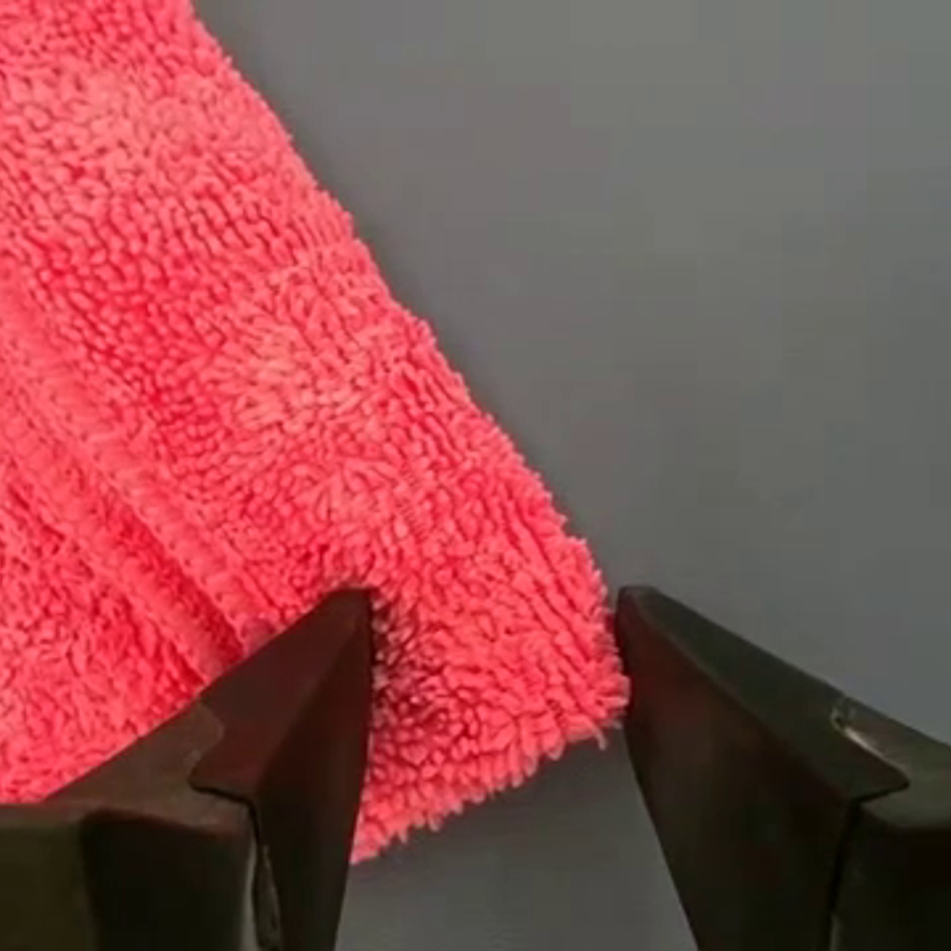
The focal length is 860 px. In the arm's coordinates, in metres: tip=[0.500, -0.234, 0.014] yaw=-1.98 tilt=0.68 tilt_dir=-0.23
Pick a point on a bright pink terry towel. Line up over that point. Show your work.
Bright pink terry towel: pixel (17, 408)
Where the gripper would land: (488, 632)
Gap right in the picture ≈ -0.066 m
Gap up in the picture ≈ 0.032 m
Picture right, in the arm's axes = (cos(yaw), sin(yaw)) = (cos(-1.98), sin(-1.98)) = (-0.398, -0.917)
Picture up, in the arm's axes = (-sin(yaw), cos(yaw)) = (0.917, -0.398)
Move = gap right · picture right + gap up · picture up = -0.066 · (-0.398, -0.917) + 0.032 · (0.917, -0.398) = (0.056, 0.048) m
Target = tip + move = (0.500, -0.234) + (0.056, 0.048) = (0.556, -0.186) m
Distance to move = √(0.056² + 0.048²) = 0.074 m
Lined up already (within 0.02 m)? 0.074 ≥ 0.02, so no
